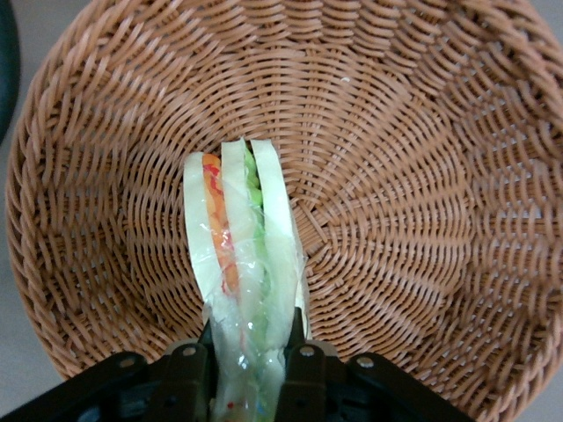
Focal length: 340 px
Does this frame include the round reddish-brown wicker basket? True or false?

true

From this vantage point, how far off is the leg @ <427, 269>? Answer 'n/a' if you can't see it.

n/a

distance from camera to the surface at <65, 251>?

0.191 m or so.

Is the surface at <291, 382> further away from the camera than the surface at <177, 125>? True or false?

false

